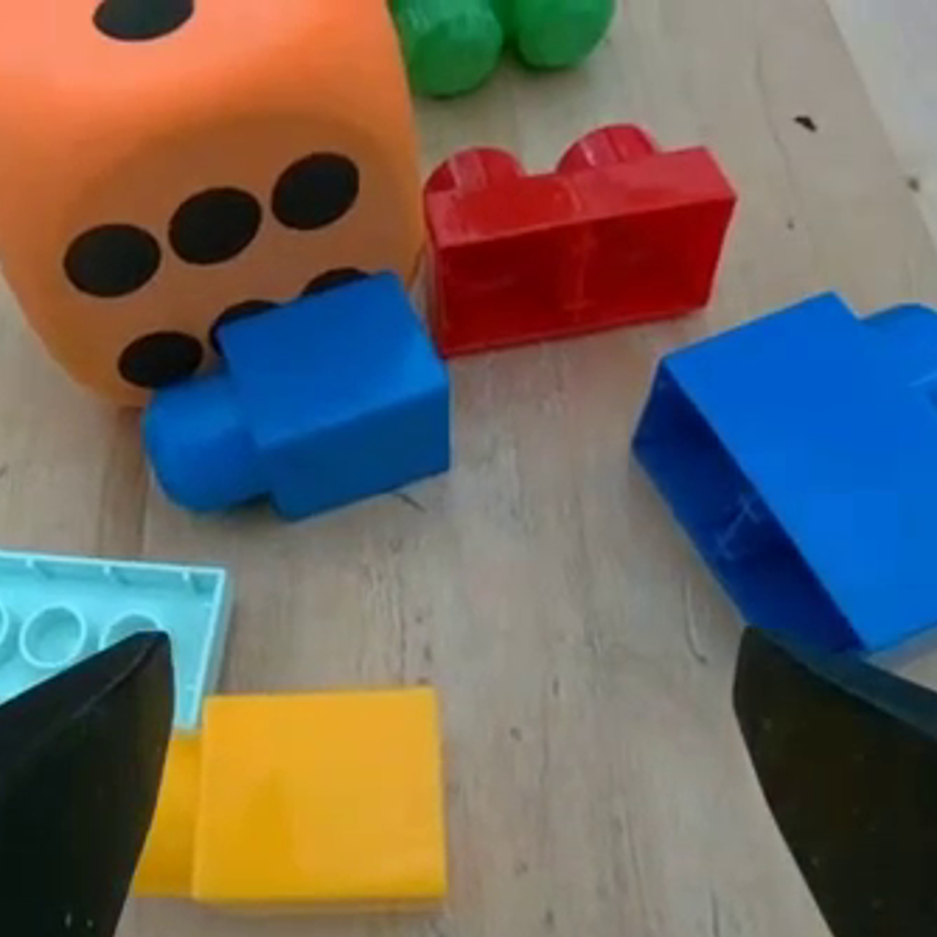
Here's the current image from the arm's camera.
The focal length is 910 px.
**Were the small yellow block seen at (318, 786) and the red block seen at (579, 248) swapped, would the camera then see the small yellow block seen at (318, 786) to the left or right of the red block seen at (579, 248)?**
Right

**Which sits closer to the frame's right border: the red block seen at (579, 248) or the orange die seen at (180, 130)?**
The red block

**Would nudging the larger blue block seen at (873, 523) a little to the left in the camera's view make the gap between the larger blue block seen at (873, 523) and the gripper smaller or larger?**
Smaller

**If you pull the small yellow block seen at (318, 786) toward the centre of the photo, on which side of it are you, right or left?**
Right

**If the larger blue block seen at (873, 523) were knocked straight sideways toward the closer of the photo's left and right edges, which edge would it head for, right or left?**
Right

